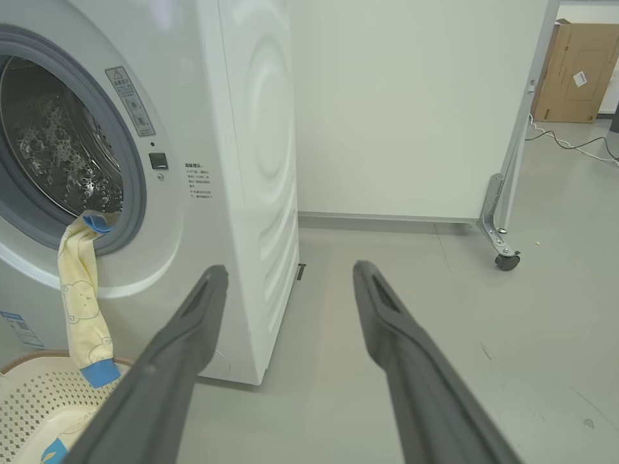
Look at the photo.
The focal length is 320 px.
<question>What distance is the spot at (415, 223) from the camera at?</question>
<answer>1175 millimetres.</answer>
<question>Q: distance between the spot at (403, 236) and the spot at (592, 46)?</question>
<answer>2326 millimetres.</answer>
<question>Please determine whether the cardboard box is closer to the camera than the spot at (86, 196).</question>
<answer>No.</answer>
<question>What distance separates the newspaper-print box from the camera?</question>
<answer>Not visible.</answer>
